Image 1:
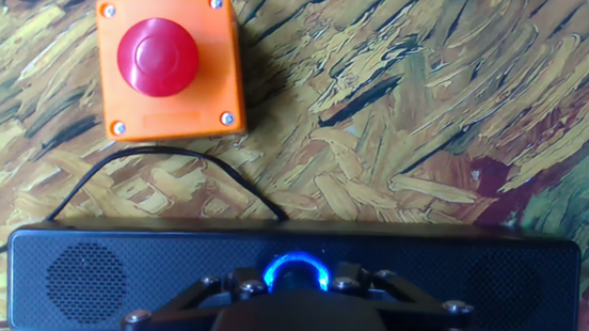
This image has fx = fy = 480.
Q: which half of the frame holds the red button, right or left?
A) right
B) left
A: B
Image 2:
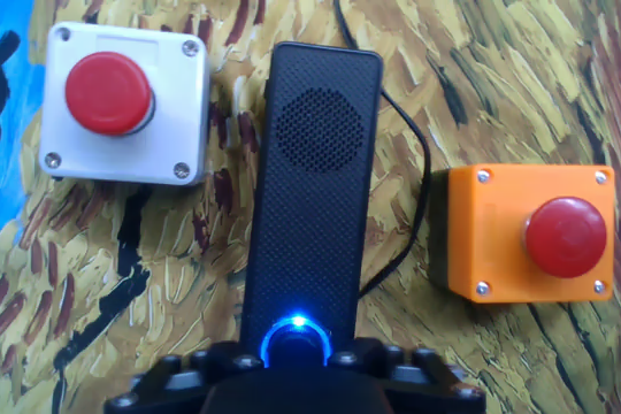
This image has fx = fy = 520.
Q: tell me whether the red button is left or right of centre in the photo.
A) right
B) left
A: A
